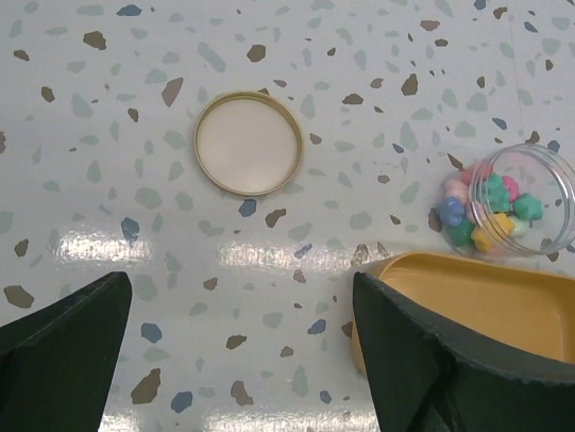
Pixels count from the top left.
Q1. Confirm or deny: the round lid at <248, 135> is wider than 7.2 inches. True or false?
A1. false

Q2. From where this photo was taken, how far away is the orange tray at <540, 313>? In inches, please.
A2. 13.4 inches

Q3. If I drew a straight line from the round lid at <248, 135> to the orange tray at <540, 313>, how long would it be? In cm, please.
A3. 28.2 centimeters

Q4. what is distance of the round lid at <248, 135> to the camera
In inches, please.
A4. 13.0 inches

